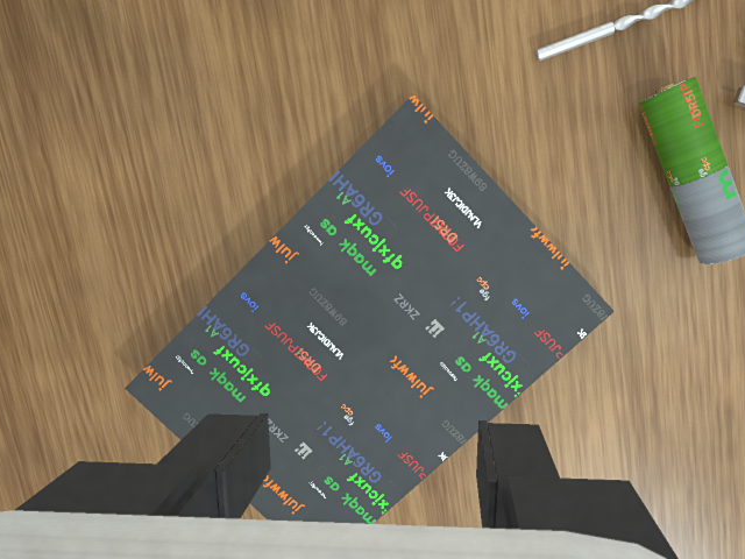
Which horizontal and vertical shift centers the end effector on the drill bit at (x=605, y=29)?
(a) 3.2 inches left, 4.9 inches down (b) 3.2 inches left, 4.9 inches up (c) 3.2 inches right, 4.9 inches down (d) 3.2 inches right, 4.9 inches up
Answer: d
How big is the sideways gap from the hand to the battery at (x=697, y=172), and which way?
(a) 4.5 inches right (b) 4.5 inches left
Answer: a
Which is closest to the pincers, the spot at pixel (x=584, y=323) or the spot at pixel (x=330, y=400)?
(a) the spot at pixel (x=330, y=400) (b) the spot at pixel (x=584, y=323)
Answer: a
